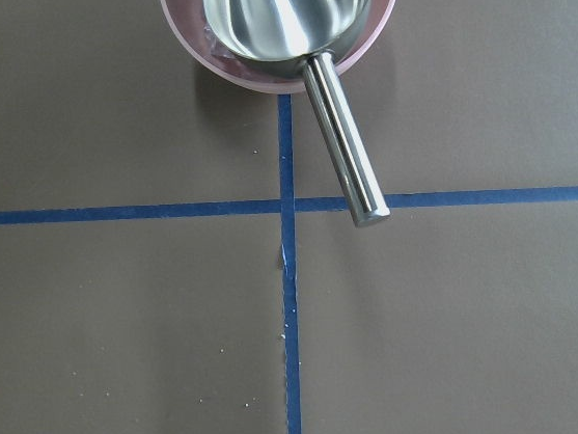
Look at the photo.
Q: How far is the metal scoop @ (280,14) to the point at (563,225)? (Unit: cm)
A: Approximately 24.4cm.
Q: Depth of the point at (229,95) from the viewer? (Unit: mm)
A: Approximately 367mm.
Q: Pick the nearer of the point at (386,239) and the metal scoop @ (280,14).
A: The metal scoop @ (280,14).
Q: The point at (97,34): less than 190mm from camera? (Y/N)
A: N.
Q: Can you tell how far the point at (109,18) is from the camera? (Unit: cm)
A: Approximately 37.9cm.
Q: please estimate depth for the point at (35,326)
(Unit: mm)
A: Approximately 368mm.
